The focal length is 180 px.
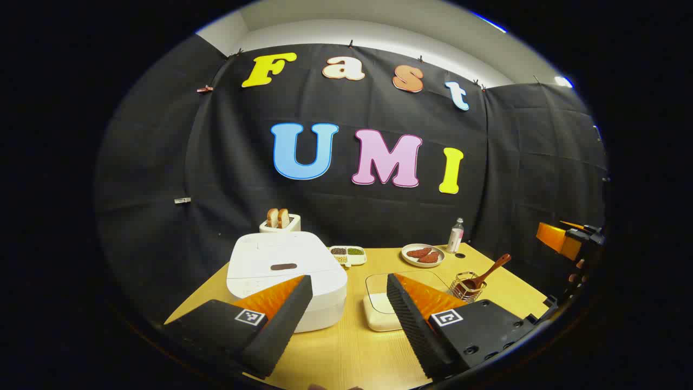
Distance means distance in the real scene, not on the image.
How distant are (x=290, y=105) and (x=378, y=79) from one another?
0.503 metres

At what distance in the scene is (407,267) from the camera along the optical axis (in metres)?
0.615

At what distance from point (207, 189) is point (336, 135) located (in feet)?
2.443

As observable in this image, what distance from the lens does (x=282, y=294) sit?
0.322 ft

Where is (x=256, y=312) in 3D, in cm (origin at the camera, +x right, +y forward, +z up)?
(-5.0, 6.5, -7.1)

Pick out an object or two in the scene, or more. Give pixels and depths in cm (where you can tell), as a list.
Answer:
- wooden spoon [499, 262]
- wire chopstick holder [469, 287]
- white rice cooker [284, 273]: 27.9 cm
- table [346, 346]
- lidded white container [381, 306]: 36.2 cm
- small bottle [456, 235]: 67.8 cm

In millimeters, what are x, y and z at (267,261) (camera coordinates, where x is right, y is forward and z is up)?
(-171, 319, -154)

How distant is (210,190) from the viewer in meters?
0.694

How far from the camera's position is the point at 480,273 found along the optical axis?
0.500 meters

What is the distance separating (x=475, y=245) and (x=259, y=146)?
1.494 metres

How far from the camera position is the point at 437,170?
2.760 feet

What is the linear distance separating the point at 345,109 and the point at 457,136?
664 millimetres

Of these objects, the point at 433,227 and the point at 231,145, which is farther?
the point at 433,227

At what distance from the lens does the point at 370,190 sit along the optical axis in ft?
2.749

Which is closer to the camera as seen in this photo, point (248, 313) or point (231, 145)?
point (248, 313)

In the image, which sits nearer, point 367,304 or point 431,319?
point 431,319

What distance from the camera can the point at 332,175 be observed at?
0.811 meters

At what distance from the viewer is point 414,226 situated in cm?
88.3
